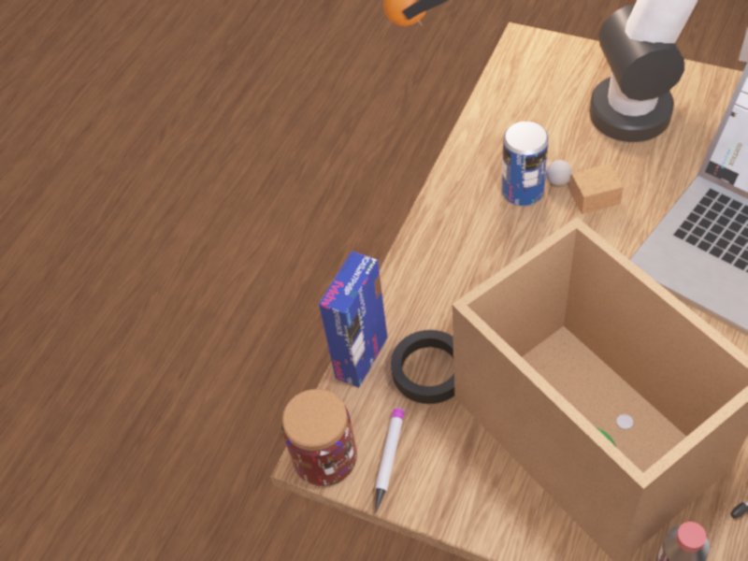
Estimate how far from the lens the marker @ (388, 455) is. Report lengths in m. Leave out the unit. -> 1.3
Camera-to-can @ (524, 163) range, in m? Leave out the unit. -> 1.4
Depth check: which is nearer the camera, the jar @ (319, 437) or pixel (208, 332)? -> jar @ (319, 437)
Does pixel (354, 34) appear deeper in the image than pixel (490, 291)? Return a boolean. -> True
